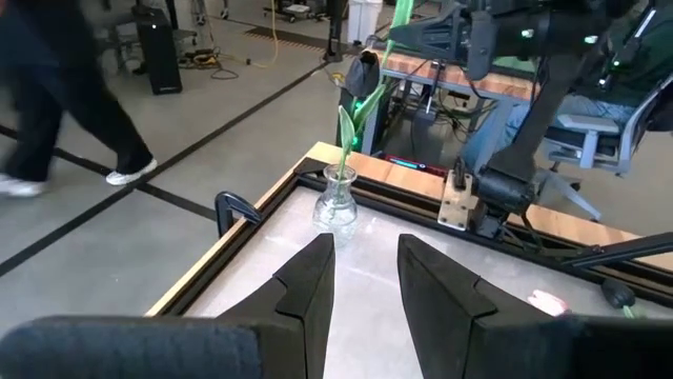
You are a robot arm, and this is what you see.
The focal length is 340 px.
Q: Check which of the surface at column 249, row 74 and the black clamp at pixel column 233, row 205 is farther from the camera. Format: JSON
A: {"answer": "surface at column 249, row 74"}
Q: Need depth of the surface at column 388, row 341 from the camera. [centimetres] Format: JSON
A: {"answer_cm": 44}
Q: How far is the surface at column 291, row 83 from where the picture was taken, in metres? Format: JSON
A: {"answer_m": 3.41}
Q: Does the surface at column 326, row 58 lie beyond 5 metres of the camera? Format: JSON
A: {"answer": false}
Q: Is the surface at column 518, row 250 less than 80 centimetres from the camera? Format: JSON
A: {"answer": true}
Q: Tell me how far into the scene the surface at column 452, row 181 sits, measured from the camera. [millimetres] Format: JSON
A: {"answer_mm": 717}
